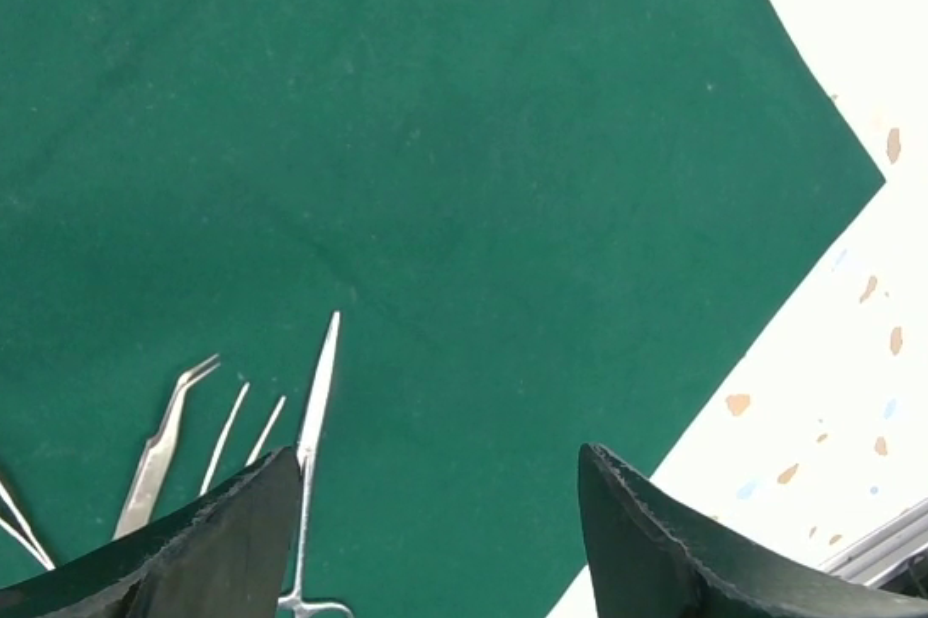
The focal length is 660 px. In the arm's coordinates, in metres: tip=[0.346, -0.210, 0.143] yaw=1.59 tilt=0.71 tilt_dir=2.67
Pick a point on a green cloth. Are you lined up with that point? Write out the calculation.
Green cloth: at (557, 162)
Where the gripper would land if it went straight down: (332, 339)
Gap right in the image: about 0.099 m
Gap up in the image: about 0.069 m
Image right, in the arm's axes = (cos(yaw), sin(yaw)) = (cos(1.59), sin(1.59)) = (-0.019, 1.000)
Image up, in the arm's axes = (-sin(yaw), cos(yaw)) = (-1.000, -0.019)
Move = gap right * image right + gap up * image up = 0.099 * (-0.019, 1.000) + 0.069 * (-1.000, -0.019) = (-0.071, 0.098) m
Target = tip + move = (0.346, -0.210) + (-0.071, 0.098) = (0.275, -0.112) m
Length of the move = sqrt((-0.071)^2 + 0.098^2) = 0.121 m
Lined up (within 0.02 m)? 0.121 >= 0.02, so no
